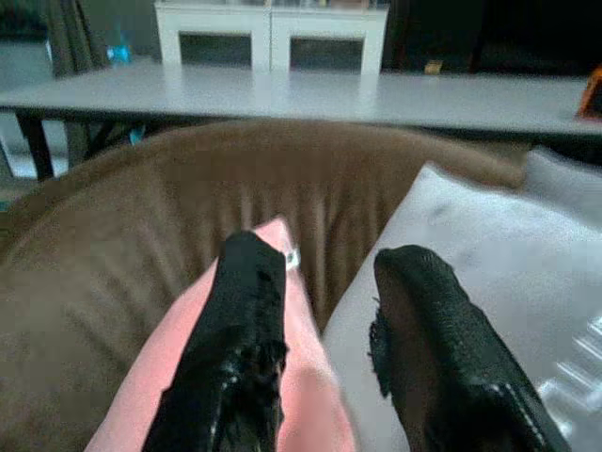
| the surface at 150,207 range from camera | 47.9 cm |
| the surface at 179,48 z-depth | 117.0 cm |
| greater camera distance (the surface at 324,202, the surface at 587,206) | the surface at 324,202 |
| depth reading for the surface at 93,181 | 46.6 cm |
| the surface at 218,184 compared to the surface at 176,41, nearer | the surface at 218,184 |
